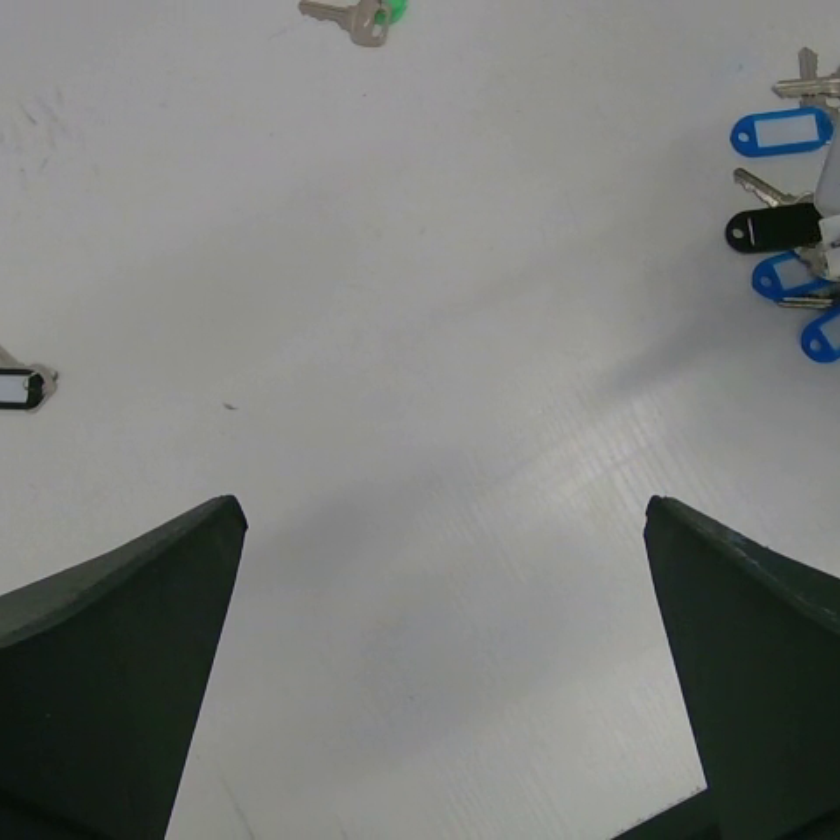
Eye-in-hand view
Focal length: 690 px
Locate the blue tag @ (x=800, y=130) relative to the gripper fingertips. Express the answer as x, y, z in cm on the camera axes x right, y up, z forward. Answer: (18.0, 16.9, 19.5)
